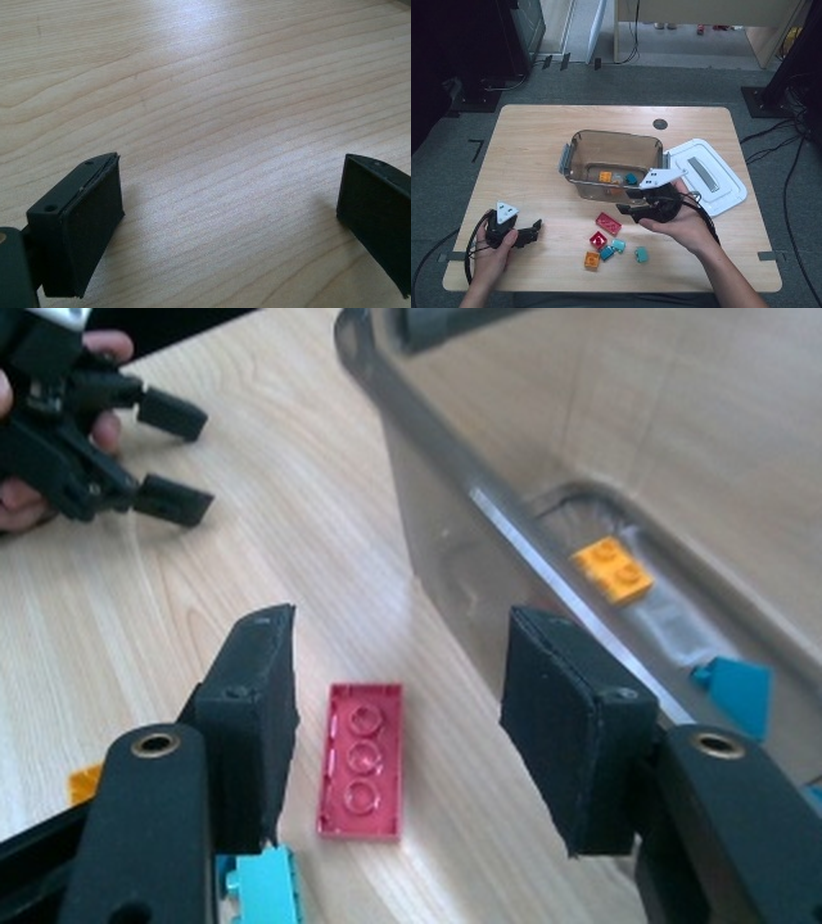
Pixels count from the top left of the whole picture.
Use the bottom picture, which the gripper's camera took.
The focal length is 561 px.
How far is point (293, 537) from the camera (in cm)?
31.4
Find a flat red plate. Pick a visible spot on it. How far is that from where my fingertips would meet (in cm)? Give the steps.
Where the fingertips would meet: at (399, 648), depth ≈ 11.2 cm
Flat red plate: at (365, 743), depth ≈ 22.8 cm
Forward = object depth - fingertip depth = 22.8 - 11.2 = 11.6 cm
Right of the fingertips ≈ -0.4 cm
Down from the fingertips ≈ 4.5 cm
Straight-line distance = √(forward² + right² + down²) = √(11.6² + (-0.4)² + 4.5²) = 12.4 cm
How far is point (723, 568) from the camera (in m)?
0.265
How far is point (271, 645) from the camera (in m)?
0.086
